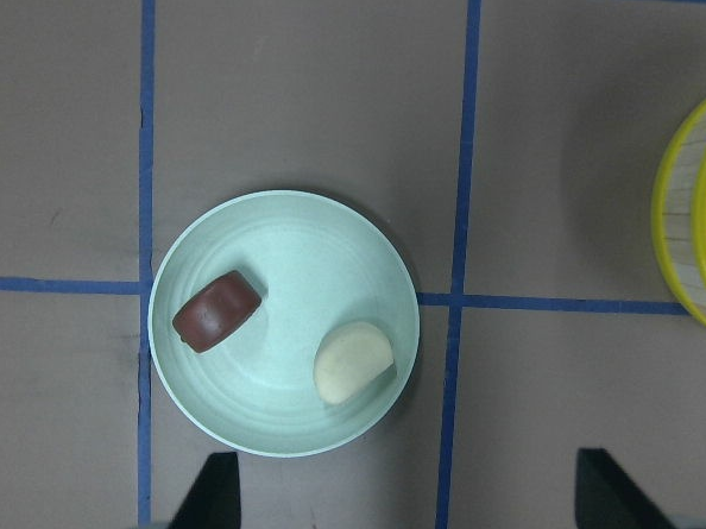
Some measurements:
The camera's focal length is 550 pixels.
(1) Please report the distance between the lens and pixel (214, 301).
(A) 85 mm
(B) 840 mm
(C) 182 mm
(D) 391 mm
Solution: (D) 391 mm
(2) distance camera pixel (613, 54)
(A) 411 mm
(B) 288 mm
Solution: (A) 411 mm
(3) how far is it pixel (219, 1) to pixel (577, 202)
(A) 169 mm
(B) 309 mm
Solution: (B) 309 mm
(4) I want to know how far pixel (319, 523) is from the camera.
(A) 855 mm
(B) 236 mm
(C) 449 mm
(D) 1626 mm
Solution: (C) 449 mm
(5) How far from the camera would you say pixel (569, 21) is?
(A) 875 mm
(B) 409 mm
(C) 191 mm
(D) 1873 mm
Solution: (B) 409 mm
